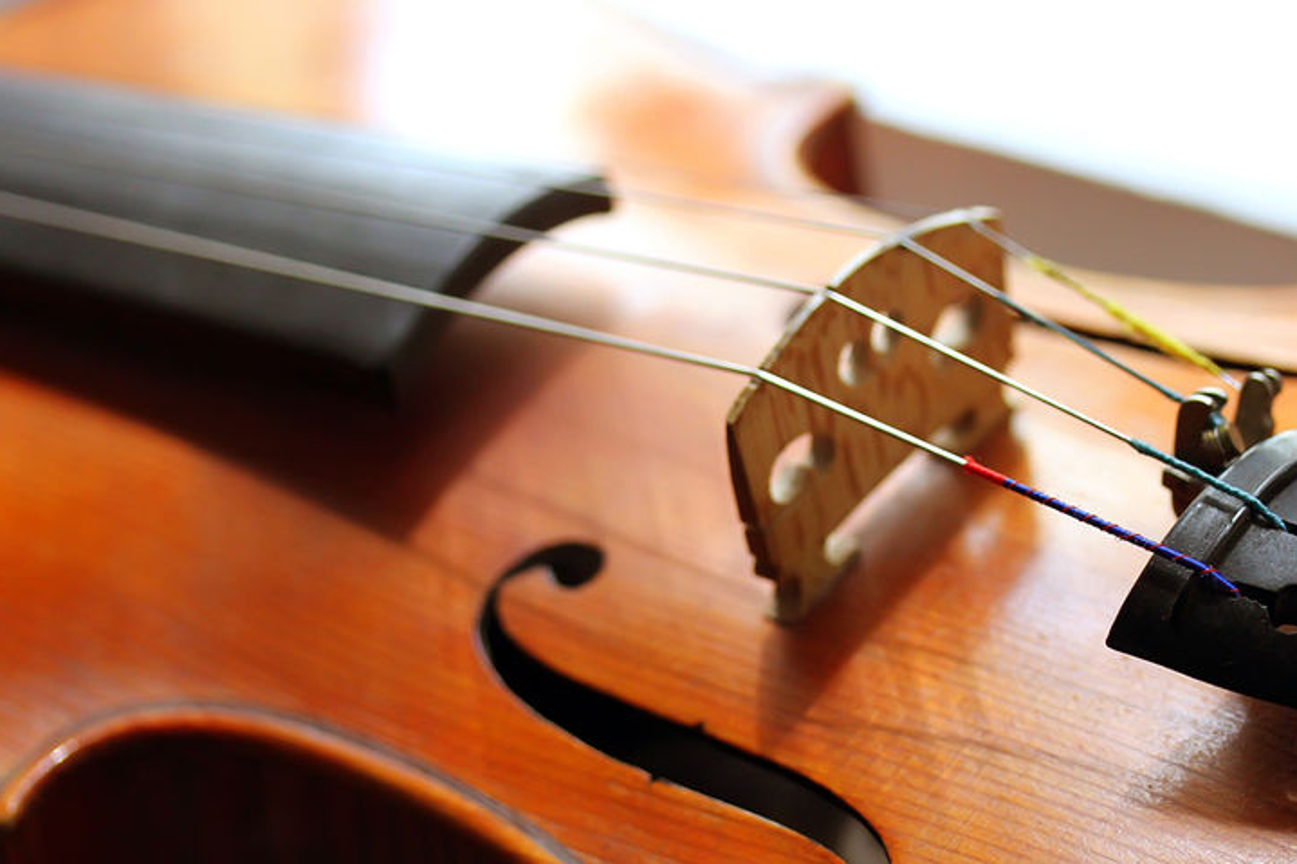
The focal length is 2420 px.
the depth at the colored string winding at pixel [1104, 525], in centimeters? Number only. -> 21.6
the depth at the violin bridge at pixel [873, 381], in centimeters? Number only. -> 24.8
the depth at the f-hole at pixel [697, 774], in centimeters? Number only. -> 23.4
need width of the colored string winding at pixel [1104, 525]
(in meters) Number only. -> 0.001
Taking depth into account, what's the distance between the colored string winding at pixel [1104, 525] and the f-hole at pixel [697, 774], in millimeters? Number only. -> 47
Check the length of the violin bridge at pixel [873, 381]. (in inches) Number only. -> 1.7
